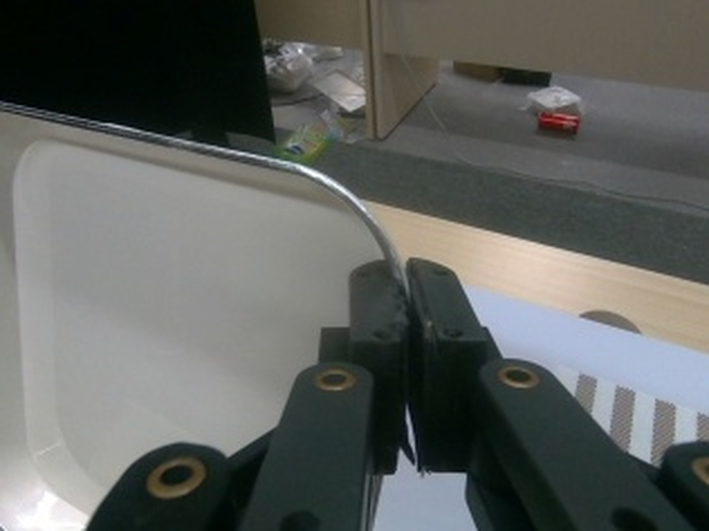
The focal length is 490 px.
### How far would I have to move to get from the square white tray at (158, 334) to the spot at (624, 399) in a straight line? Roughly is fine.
28 cm.

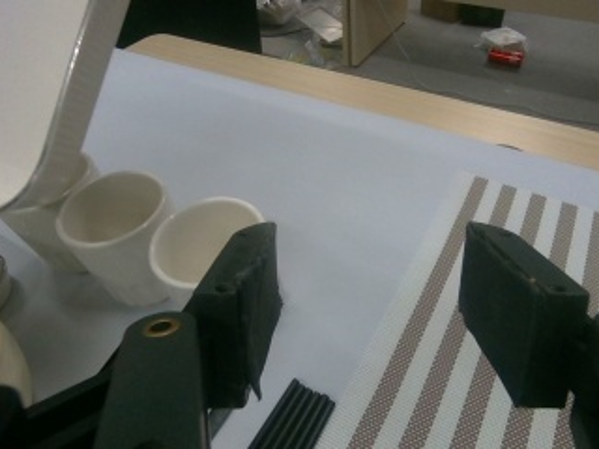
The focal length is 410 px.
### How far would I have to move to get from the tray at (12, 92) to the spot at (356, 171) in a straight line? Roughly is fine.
23 cm.

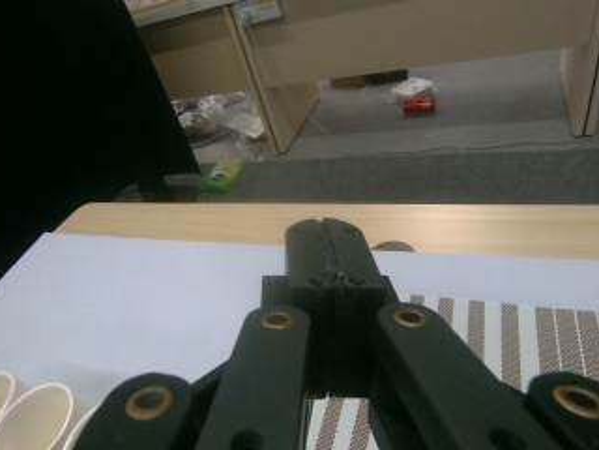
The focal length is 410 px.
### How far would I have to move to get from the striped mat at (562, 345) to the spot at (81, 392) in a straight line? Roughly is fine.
39 cm.

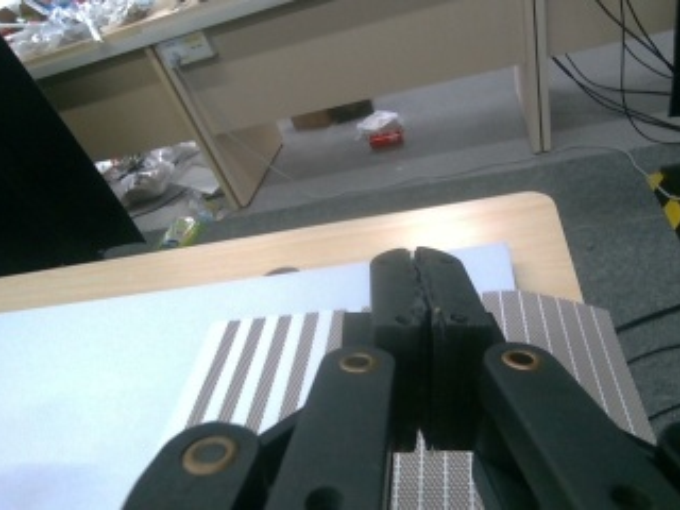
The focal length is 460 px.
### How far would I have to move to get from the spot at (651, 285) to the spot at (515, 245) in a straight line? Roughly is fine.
90 cm.

